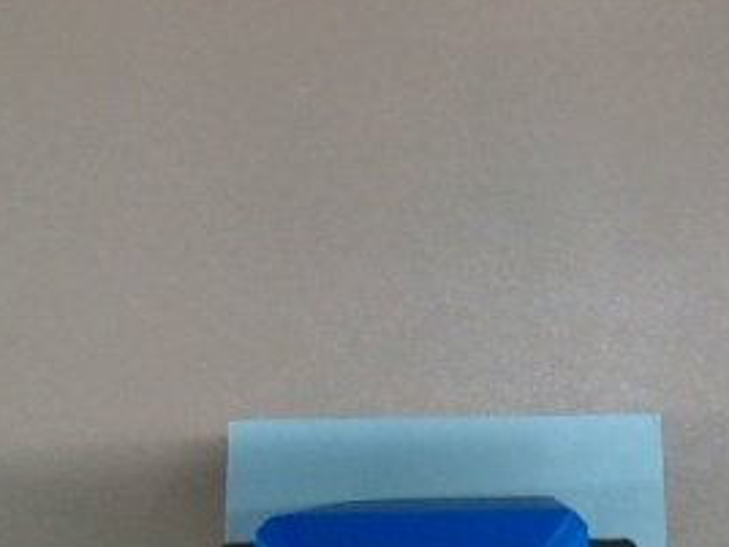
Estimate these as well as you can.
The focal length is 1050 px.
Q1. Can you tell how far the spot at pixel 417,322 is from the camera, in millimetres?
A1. ~306 millimetres

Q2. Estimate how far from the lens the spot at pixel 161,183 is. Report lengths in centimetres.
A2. ~32 centimetres

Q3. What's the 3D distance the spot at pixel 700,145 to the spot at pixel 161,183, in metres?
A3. ~0.16 metres

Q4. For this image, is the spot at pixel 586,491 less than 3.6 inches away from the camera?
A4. no

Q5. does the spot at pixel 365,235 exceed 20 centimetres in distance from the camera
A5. yes

